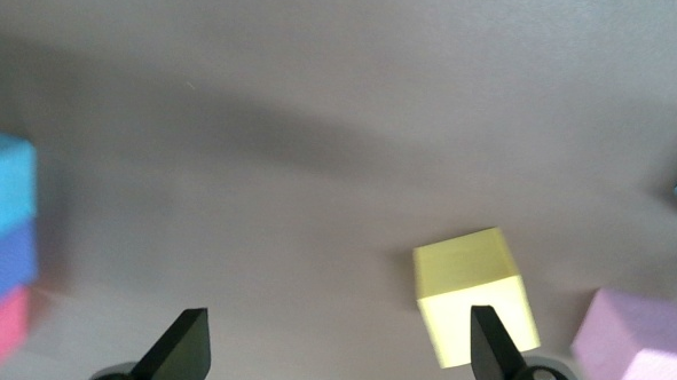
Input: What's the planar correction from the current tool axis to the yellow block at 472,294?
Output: It's 0.075 m right and 0.039 m down.
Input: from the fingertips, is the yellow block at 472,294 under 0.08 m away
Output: No.
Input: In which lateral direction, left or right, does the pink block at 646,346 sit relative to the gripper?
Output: From what I can see, right.
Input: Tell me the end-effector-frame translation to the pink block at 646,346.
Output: It's 0.193 m right, 0.081 m down and 0.113 m forward in the gripper's frame.
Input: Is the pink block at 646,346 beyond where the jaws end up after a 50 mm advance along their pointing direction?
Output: Yes.
